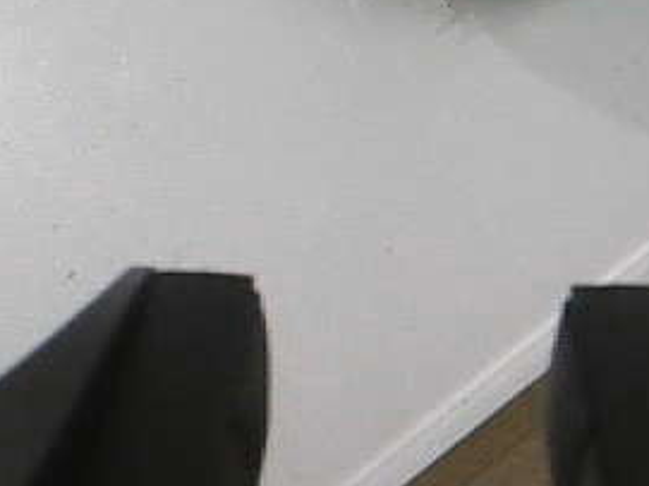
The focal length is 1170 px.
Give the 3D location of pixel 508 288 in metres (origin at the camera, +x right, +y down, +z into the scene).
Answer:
(0.049, 0.012, 0.314)

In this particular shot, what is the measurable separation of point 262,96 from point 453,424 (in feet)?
0.342

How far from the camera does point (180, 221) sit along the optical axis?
0.324 m

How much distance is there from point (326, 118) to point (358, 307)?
5.4cm

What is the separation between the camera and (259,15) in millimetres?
340

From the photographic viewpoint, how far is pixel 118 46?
34.0 centimetres

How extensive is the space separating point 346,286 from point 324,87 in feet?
0.190

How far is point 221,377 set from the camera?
102mm

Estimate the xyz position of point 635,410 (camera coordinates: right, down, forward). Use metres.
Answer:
(0.025, 0.013, 0.096)

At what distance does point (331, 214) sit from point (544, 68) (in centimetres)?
7.4

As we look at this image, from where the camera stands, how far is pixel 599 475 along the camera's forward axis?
9.1 cm

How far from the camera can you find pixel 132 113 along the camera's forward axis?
33.4 cm

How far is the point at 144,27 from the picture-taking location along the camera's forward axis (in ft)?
1.120

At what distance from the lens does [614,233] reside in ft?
1.034

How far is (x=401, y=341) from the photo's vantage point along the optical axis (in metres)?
0.312

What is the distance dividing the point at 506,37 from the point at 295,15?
0.062 meters

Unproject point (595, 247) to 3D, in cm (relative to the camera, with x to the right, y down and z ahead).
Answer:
(7.3, 0.2, 31.5)
